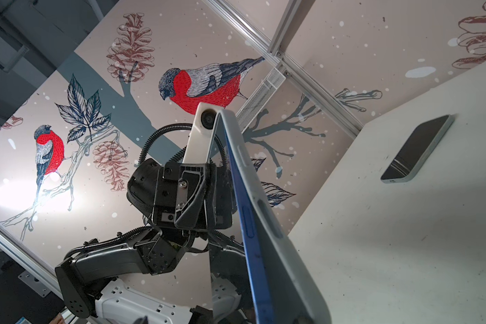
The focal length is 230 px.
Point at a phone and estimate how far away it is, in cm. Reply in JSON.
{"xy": [421, 143], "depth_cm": 45.8}
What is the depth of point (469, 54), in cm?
49.7
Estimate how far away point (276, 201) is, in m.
0.833
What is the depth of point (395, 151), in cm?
53.7
